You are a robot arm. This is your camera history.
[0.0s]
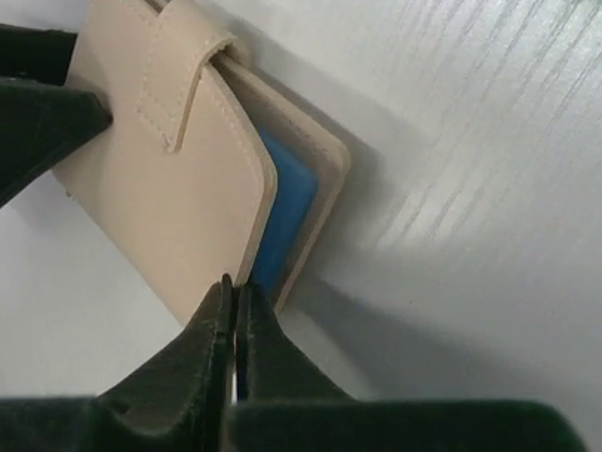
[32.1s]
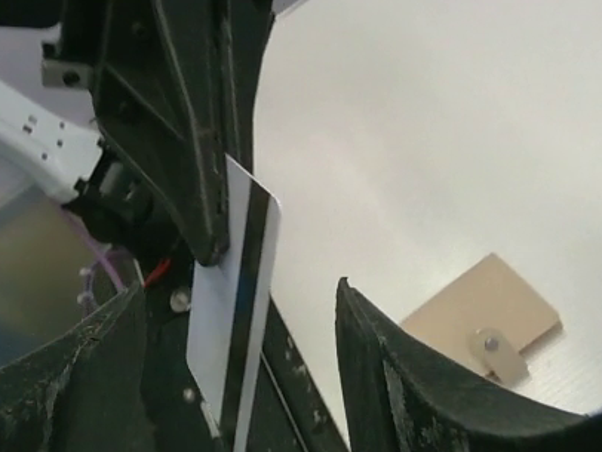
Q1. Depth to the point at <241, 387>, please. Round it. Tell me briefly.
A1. The depth of the point at <241, 387> is 0.17 m.

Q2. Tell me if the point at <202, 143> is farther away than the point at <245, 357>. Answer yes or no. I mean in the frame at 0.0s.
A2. Yes.

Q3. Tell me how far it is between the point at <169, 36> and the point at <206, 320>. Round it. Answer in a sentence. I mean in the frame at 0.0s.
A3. The segment joining the point at <169, 36> and the point at <206, 320> has a length of 0.08 m.

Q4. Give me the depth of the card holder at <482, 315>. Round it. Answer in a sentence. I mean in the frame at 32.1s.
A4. The camera sees the card holder at <482, 315> at a depth of 0.45 m.

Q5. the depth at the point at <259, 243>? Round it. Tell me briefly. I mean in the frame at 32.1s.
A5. The point at <259, 243> is at a depth of 0.15 m.

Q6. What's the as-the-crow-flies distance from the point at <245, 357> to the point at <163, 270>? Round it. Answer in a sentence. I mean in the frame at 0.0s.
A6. The 3D distance between the point at <245, 357> and the point at <163, 270> comes to 0.08 m.

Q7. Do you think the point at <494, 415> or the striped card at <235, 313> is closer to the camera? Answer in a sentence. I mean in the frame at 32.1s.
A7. In the depth comparison of the point at <494, 415> and the striped card at <235, 313>, the closer one is the point at <494, 415>.

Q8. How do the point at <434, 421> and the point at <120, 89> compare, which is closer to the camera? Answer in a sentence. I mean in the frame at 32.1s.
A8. Depth-wise, of the point at <434, 421> and the point at <120, 89>, the nearer is the point at <434, 421>.

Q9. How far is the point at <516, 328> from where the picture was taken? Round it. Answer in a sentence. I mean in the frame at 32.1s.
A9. The point at <516, 328> has a depth from the camera of 0.44 m.

